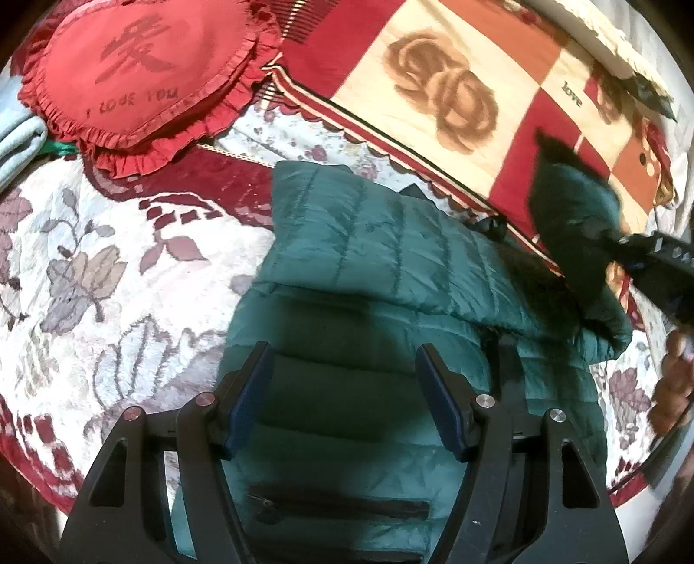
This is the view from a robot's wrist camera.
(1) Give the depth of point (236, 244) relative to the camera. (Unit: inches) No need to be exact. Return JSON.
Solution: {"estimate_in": 10}
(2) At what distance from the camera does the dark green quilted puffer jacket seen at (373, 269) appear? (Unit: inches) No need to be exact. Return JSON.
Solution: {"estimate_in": 8}
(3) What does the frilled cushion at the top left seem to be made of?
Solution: Fabric
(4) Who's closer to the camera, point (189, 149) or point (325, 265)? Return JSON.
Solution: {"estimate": "point (325, 265)"}
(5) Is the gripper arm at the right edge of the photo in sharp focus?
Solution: No, it looks blurred, as does the piece of fabric next to it.
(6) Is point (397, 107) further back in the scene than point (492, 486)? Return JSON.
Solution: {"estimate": true}
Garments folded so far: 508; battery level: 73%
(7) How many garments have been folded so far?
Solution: 508 garments
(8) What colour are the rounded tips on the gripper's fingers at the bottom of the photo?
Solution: The finger tips are dark navy blue.
